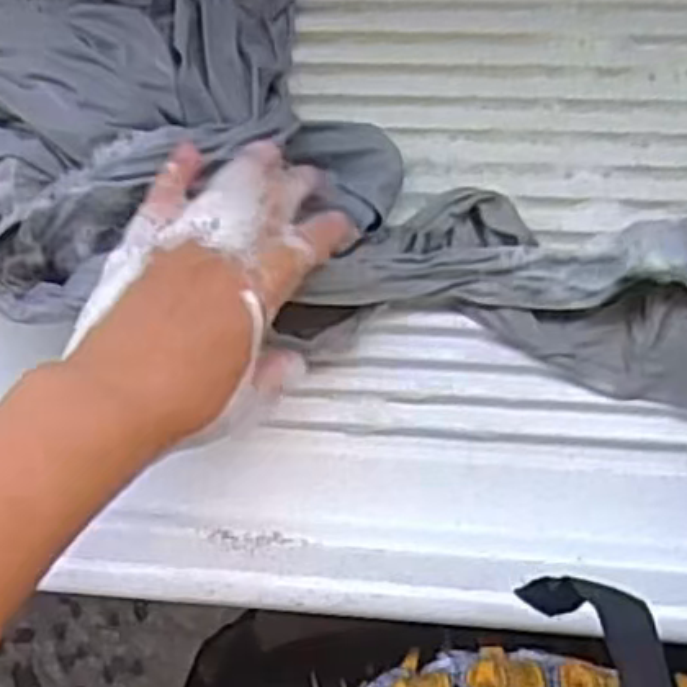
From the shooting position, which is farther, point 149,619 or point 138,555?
point 149,619

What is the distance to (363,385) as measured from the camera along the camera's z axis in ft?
1.760

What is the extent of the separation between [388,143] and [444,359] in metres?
0.113

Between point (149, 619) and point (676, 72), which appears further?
point (149, 619)

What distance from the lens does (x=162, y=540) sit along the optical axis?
0.516m

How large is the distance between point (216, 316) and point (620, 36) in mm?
265

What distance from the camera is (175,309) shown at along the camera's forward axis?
434 millimetres

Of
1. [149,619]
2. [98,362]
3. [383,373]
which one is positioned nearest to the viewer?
[98,362]

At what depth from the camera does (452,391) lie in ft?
1.744

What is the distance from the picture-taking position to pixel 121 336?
427mm

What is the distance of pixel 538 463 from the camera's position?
522mm

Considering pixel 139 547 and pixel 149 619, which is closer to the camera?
pixel 139 547

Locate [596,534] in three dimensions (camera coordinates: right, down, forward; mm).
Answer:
(126, 95, 519)

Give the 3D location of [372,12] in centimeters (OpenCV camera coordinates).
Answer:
(1.5, -17.6, 56.2)

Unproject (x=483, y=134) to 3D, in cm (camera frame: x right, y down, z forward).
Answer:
(7.2, -10.8, 54.5)

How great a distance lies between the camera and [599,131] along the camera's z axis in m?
0.536

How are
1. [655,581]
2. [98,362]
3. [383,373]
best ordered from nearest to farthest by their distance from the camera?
[98,362] < [655,581] < [383,373]

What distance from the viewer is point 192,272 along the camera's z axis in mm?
451

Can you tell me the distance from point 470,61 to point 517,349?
154 millimetres

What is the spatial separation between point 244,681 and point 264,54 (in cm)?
36.2

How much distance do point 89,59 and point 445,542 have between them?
29.1 centimetres

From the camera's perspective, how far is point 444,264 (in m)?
0.521

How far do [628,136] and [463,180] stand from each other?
3.37 inches
